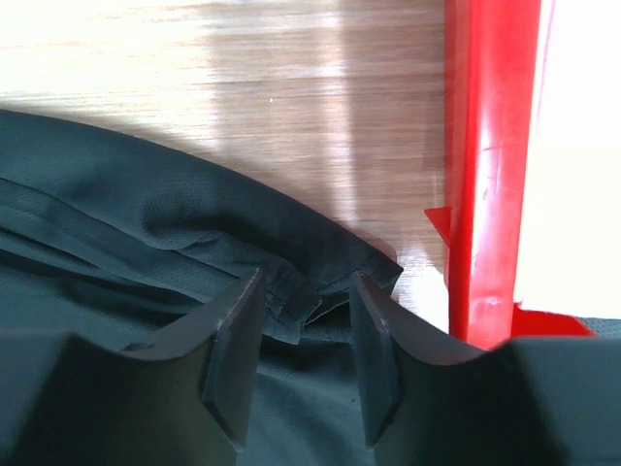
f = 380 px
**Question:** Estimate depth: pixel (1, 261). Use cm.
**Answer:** Somewhere near 18.1cm.

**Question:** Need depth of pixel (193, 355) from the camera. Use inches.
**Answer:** It's roughly 2.5in from the lens.

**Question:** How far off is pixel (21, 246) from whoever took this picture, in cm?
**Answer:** I'd say 17.3cm.

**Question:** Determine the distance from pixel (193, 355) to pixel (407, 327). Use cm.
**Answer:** About 4.9cm, straight-line.

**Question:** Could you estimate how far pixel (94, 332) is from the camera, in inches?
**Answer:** Looks like 7.6in.

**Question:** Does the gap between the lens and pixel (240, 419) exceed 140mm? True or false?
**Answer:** false

